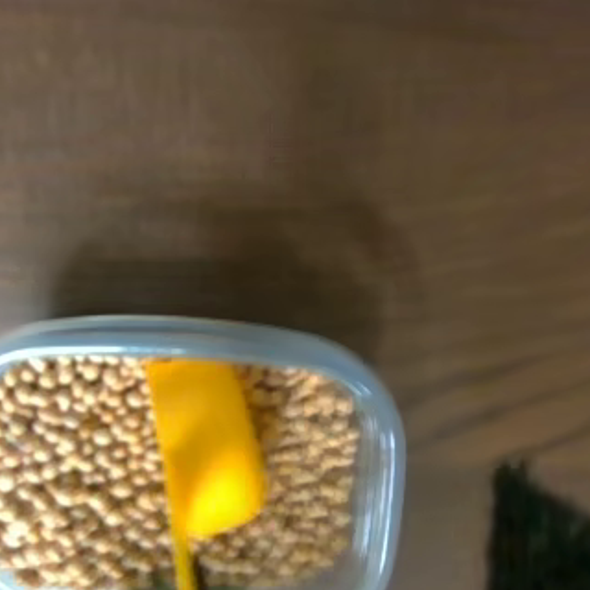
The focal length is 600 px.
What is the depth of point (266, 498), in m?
0.236
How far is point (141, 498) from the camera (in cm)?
23.0
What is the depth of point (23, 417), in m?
0.214
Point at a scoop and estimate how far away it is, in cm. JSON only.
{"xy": [212, 467], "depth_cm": 20.1}
